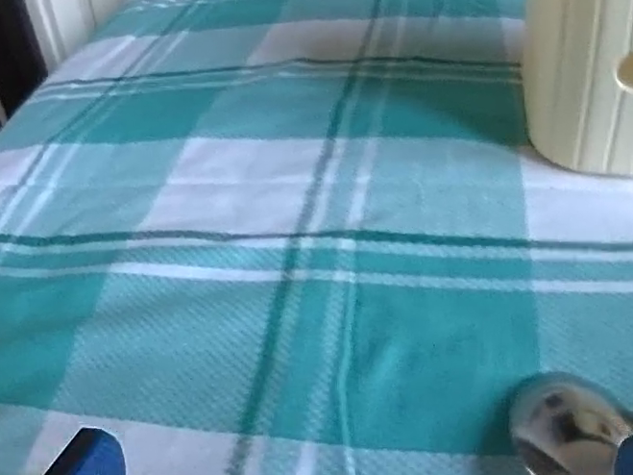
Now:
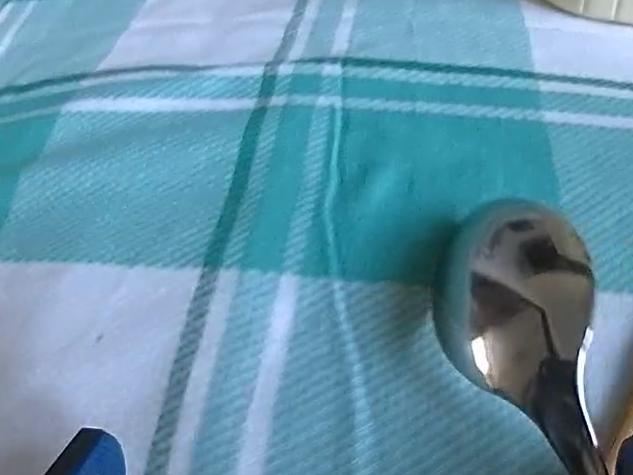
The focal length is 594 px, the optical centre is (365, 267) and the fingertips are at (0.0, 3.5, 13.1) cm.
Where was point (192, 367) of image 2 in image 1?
out of view
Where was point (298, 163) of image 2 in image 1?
[317, 339]
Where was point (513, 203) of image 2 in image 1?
[501, 375]
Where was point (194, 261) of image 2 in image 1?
[231, 426]
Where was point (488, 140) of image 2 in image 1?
[482, 313]
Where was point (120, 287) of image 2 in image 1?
[170, 445]
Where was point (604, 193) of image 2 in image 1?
[580, 361]
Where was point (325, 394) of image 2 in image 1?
out of view
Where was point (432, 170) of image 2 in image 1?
[432, 344]
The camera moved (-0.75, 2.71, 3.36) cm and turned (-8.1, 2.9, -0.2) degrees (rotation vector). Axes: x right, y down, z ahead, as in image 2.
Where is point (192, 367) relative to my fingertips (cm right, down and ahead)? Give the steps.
In image 1: out of view, so can't triangulate
Depth ≈ 13.7 cm
Right of the camera ≈ -4.2 cm
Down from the camera ≈ 2.4 cm
From the fingertips = (right, down, depth) - fingertips = (-4.2, 2.4, 13.7) - (0.0, 3.5, 13.1) = (-4.2, -1.1, 0.6) cm
Between the fingers? maybe
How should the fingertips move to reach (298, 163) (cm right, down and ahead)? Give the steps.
In image 1: (317, 339)
Lens distortion: small
With the camera's turn undone = (317, 339) rotated by (8.1, -2.9, 0.2) degrees = (287, 255)
Shift in y = 255 - 163 = 92 px
Pixels from centre = 255 - 267 = -12 px
Depth = (focal length * move down - pixels from centre * move ahead) / shift = (594 * 2.71 - (-12) * 3.36) / 92 = (1609.74 - (-40.32)) / 92 = 1650.06 / 92 = 17.9 cm
Right of the camera = (x - centre x) * depth / focal length = (298 - 365) * 17.9 / 594 = -2.0 cm
Down from the camera = (y - centre y) * depth / focal length = (163 - 267) * 17.9 / 594 = -3.1 cm
From the fingertips = (right, down, depth) - fingertips = (-2.0, -3.1, 17.9) - (0.0, 3.5, 13.1) = (-2.0, -6.6, 4.8) cm
Between the fingers? no
